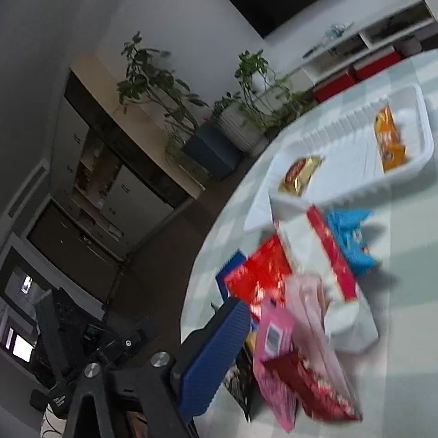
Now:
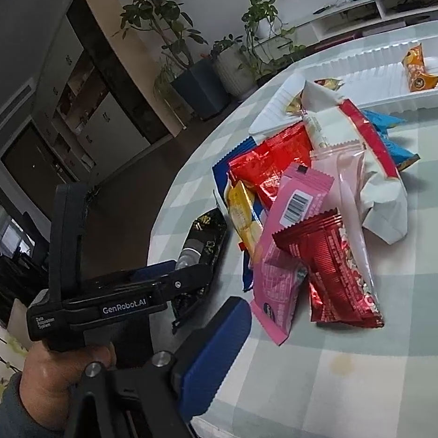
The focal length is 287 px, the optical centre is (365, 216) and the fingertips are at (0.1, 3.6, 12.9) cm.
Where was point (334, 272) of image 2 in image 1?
[308, 391]
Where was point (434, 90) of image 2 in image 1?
[399, 168]
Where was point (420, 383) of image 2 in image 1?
out of view
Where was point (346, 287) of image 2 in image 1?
[320, 401]
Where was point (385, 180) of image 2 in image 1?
[344, 303]
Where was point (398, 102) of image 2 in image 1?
[368, 186]
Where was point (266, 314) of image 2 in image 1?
[274, 410]
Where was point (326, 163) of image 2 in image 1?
[292, 292]
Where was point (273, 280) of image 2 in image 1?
[271, 389]
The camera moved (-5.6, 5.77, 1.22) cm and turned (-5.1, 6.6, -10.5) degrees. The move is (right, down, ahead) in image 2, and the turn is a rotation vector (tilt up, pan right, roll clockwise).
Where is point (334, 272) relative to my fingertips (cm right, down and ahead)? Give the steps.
Same point in image 1: (308, 391)
Lens distortion: too large to triangulate
Depth by eye ≈ 14.1 cm
Right of the camera = (x − centre x) × depth / focal length = (334 − 365) × 14.1 / 287 = -1.5 cm
Down from the camera = (y − centre y) × depth / focal length = (272 − 216) × 14.1 / 287 = 2.8 cm
From the fingertips = (right, down, depth) − fingertips = (-1.5, 2.8, 14.1) − (0.1, 3.6, 12.9) = (-1.6, -0.8, 1.2) cm
Would closing now pinch that exact spot? maybe
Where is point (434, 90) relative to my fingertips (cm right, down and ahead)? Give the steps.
Same point in image 1: (399, 168)
Lens distortion: too large to triangulate
Depth by eye ≈ 25.0 cm
Right of the camera ≈ 6.6 cm
Down from the camera ≈ -12.0 cm
From the fingertips = (right, down, depth) − fingertips = (6.6, -12.0, 25.0) − (0.1, 3.6, 12.9) = (6.5, -15.6, 12.1) cm
Would closing now pinch that exact spot? no
